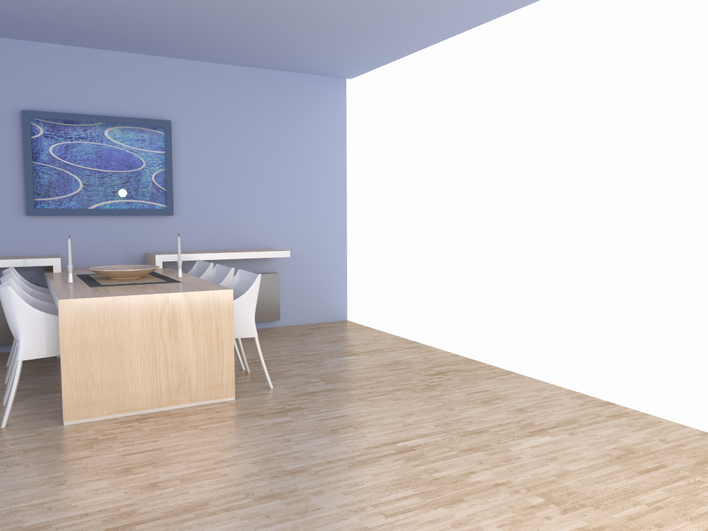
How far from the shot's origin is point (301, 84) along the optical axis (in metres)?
6.52

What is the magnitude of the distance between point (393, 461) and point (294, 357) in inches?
90.3

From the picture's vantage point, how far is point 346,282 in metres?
6.94

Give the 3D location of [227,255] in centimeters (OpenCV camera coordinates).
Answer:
(-120, -9, 579)

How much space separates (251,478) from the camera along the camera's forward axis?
276cm

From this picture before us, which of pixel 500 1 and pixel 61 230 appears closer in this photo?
pixel 500 1

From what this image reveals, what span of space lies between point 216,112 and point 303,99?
963mm

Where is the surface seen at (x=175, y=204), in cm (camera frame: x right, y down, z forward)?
(-174, -60, 598)

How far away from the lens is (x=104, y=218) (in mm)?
5679

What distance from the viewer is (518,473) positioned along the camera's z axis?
2804 millimetres

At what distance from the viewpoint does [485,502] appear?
2526 mm

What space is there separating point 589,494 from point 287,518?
1.27 m

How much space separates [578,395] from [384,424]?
1.40 metres

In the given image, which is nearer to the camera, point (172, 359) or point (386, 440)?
point (386, 440)

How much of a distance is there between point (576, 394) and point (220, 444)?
91.8 inches

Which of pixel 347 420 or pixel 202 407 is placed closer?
pixel 347 420

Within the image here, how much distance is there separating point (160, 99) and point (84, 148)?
2.82ft

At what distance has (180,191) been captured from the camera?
19.7 feet

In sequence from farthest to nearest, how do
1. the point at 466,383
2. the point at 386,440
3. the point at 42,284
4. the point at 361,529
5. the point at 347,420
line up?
1. the point at 42,284
2. the point at 466,383
3. the point at 347,420
4. the point at 386,440
5. the point at 361,529

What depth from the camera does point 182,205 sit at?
19.7 ft

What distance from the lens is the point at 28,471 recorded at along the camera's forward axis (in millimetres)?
2842

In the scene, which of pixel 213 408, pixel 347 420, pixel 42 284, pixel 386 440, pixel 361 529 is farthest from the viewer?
pixel 42 284

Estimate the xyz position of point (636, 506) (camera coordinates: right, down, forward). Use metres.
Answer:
(1.15, 0.98, 2.49)
